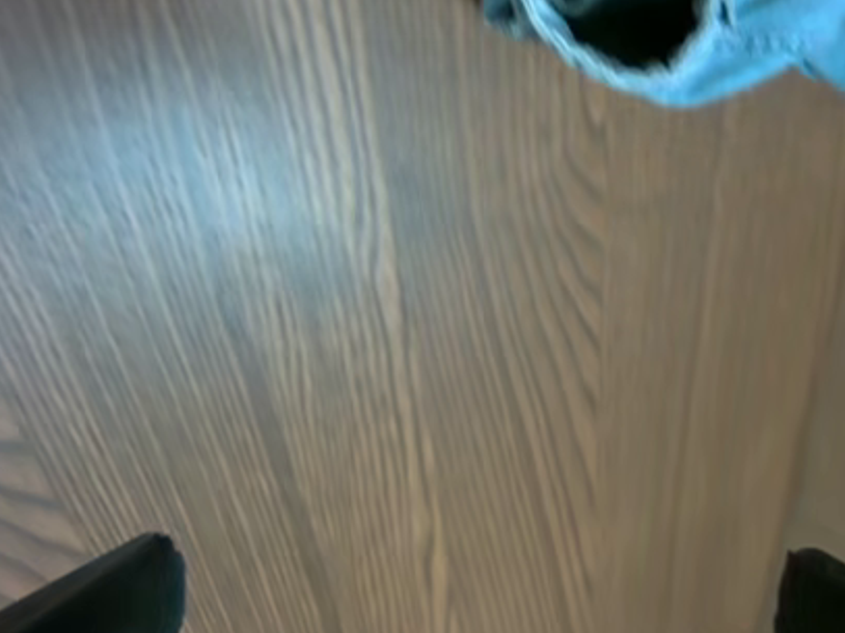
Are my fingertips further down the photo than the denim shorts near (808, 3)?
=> yes
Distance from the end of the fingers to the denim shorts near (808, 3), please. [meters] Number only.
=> 0.307
